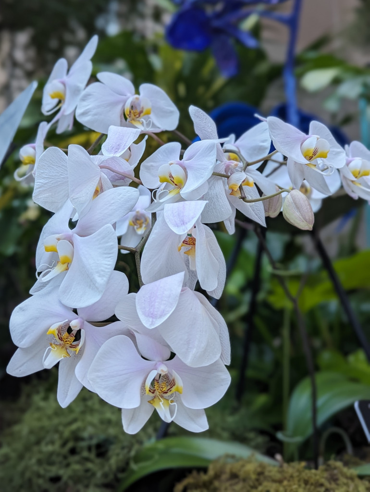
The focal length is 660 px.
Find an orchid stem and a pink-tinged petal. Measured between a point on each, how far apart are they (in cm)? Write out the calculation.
Orchid stem: pixel (121, 173), depth ≈ 42.6 cm
Pink-tinged petal: pixel (89, 268), depth ≈ 38.6 cm
Offset across the image ≈ 6.2 cm
Depth offset = 42.6 − 38.6 = 4.0 cm
Total distance = √(offset across the image² + depth offset²) = √(6.2² + 4.0²) = 7.4 cm
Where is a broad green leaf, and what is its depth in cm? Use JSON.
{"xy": [319, 79], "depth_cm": 110.3}
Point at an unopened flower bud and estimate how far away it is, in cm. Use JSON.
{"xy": [298, 210], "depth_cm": 42.8}
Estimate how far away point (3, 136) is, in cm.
56.5
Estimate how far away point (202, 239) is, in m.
0.39
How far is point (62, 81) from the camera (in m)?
0.53
